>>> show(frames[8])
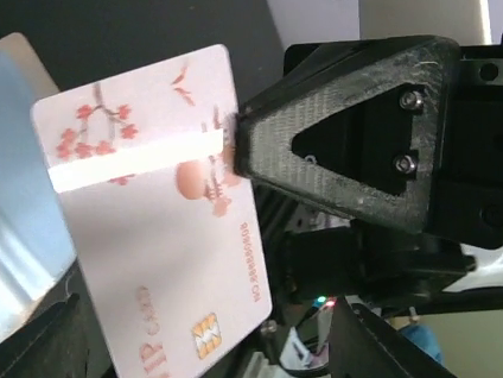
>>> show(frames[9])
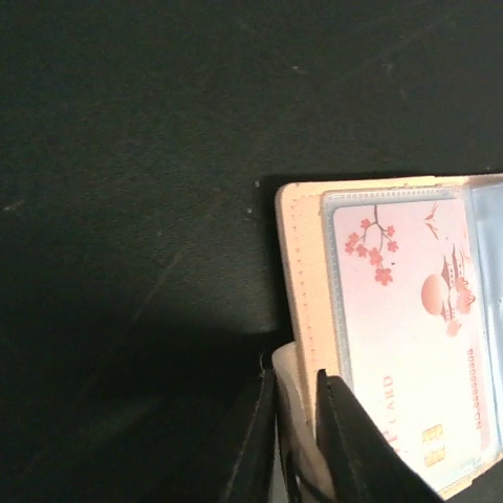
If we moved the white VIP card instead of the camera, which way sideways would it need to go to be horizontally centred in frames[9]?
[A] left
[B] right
A
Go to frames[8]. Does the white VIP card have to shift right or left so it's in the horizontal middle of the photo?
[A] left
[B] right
B
